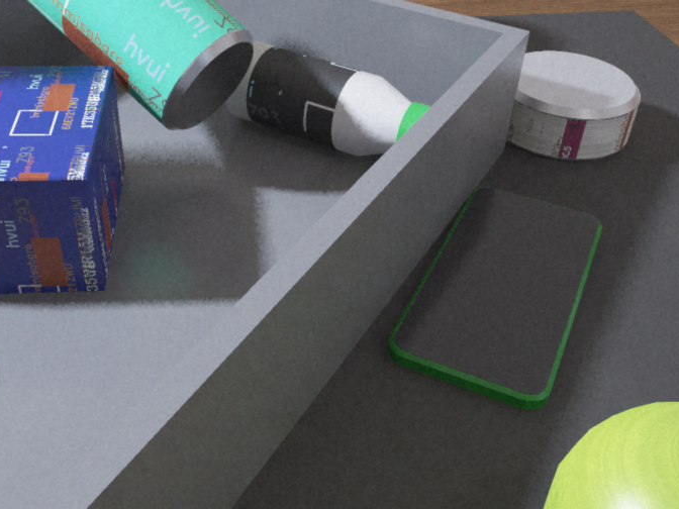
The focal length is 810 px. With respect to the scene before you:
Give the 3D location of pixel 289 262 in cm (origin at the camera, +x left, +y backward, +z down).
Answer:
(1.7, -27.3, 0.3)

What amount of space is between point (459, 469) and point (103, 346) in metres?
0.15

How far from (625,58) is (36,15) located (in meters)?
0.41

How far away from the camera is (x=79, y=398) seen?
0.31m

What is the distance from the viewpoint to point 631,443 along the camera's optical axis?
0.23 metres

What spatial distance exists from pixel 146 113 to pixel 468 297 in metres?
0.24

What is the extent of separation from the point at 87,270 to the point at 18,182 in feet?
0.17

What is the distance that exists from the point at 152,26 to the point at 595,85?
0.26 metres

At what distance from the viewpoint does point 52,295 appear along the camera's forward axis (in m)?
0.36

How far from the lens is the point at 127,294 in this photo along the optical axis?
362 millimetres

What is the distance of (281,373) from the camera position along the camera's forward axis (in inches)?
11.07

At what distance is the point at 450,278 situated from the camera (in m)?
0.38

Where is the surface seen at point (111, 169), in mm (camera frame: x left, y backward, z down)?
(111, -391, -42)

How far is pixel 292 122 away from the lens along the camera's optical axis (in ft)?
1.50

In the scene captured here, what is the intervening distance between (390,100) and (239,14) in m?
0.14

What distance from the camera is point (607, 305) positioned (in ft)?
1.25

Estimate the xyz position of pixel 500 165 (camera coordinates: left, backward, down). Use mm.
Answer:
(-94, -474, -52)

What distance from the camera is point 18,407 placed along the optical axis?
0.31 metres
